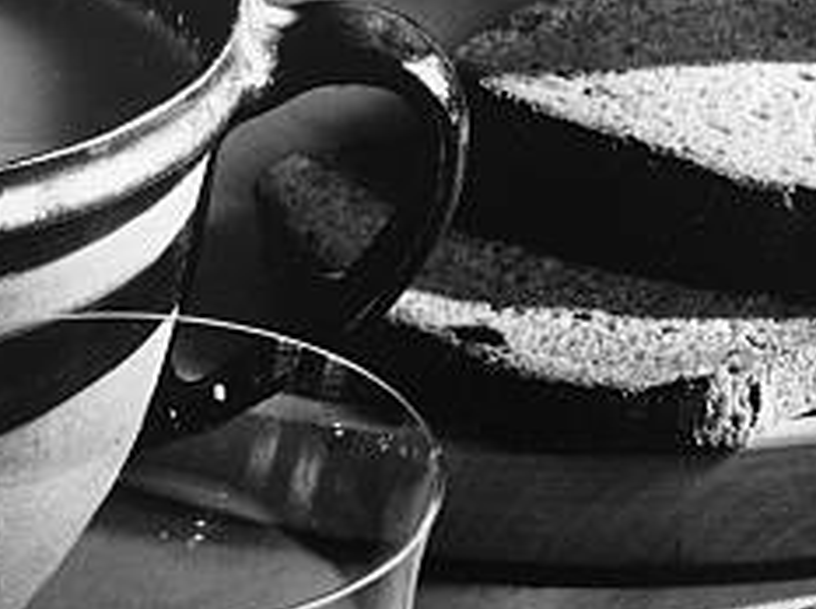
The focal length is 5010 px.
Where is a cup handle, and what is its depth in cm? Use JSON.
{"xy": [408, 229], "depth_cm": 65.0}
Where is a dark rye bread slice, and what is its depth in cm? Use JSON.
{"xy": [611, 334], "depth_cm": 72.4}
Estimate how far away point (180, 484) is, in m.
0.580
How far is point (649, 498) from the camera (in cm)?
69.1
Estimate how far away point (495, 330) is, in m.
0.715
